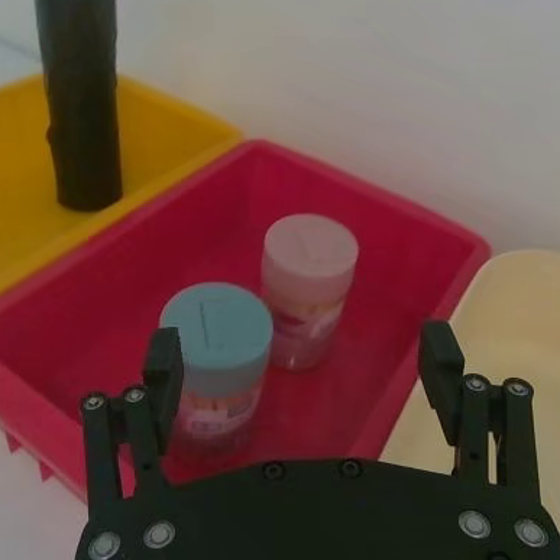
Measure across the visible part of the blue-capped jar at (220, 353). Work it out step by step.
True size ≈ 6.9 cm
Edge pixels: (209, 283), (234, 431)
Size in pixels = √((234 - 209)² + (431 - 283)²) = 150 px
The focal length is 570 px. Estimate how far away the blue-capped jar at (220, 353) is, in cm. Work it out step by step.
Distance = focal length · true size / size in pixels = 570 · 6.9 / 150 = 26.2 cm
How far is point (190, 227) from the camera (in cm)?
36.9
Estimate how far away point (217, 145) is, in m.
0.395
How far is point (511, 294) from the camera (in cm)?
34.3
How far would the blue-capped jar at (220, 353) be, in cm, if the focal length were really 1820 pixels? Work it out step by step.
Distance = focal length · true size / size in pixels = 1820 · 6.9 / 150 = 83.7 cm
